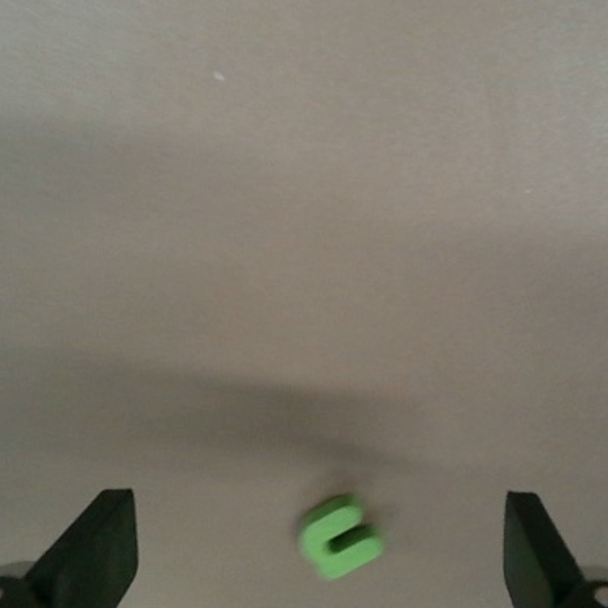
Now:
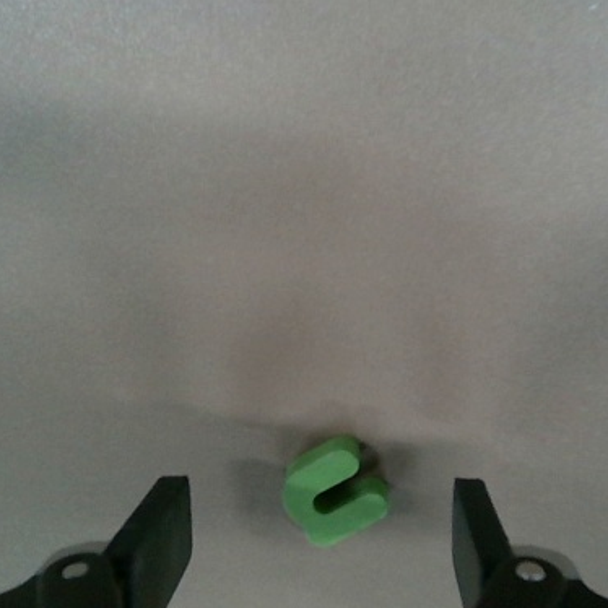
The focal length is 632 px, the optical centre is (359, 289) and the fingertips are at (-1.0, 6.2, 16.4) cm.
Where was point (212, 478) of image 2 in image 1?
[205, 525]
